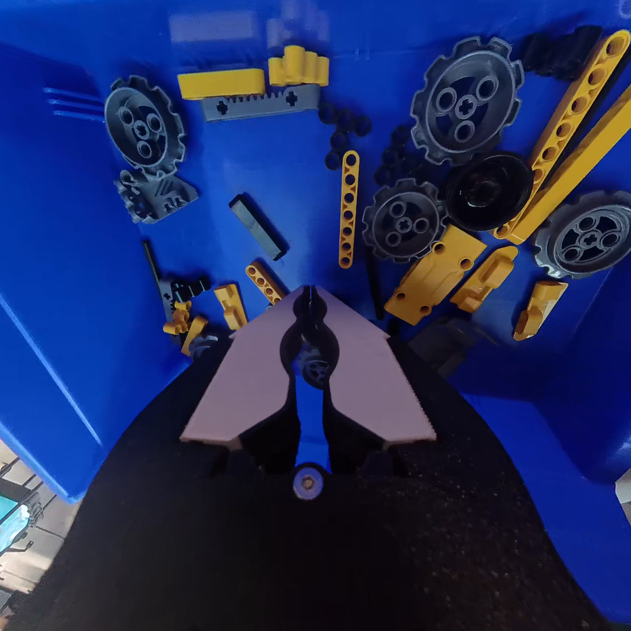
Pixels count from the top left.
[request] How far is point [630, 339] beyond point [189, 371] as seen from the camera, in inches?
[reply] roughly 1.7 inches
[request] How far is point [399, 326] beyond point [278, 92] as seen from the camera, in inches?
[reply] roughly 2.2 inches
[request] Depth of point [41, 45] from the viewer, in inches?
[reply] roughly 4.0 inches
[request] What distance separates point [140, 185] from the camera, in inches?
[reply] roughly 5.7 inches
